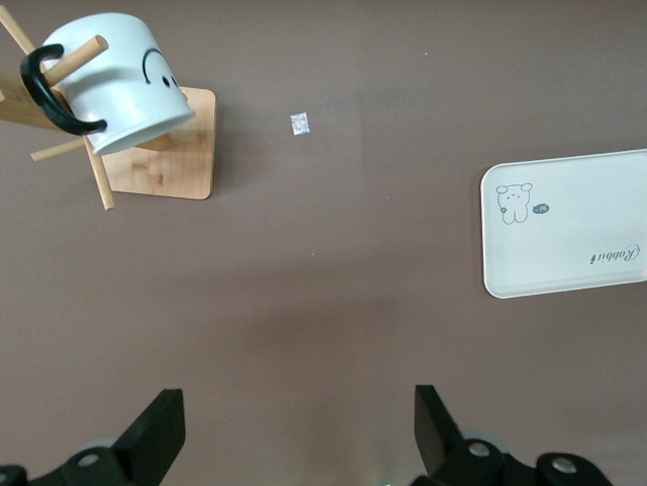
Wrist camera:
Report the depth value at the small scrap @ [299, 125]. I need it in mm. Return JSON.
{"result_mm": 587}
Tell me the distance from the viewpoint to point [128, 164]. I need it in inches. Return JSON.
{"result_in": 22.7}
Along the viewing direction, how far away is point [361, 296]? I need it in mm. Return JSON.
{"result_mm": 638}
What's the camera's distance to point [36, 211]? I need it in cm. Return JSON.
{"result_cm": 58.5}
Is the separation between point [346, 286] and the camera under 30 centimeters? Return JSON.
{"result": false}
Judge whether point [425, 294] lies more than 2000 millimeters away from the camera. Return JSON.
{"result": false}
